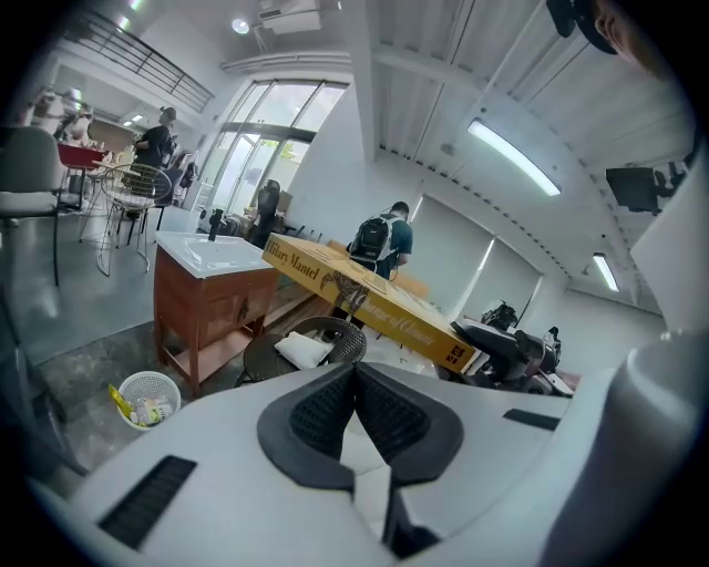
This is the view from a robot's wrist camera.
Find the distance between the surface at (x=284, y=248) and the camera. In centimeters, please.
13.7

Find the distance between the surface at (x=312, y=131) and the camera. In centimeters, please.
312.6

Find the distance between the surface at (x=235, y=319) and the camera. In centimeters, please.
80.2

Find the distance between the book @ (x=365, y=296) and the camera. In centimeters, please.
14.0

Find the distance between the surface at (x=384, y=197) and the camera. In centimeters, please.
293.0

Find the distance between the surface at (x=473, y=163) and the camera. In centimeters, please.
194.0

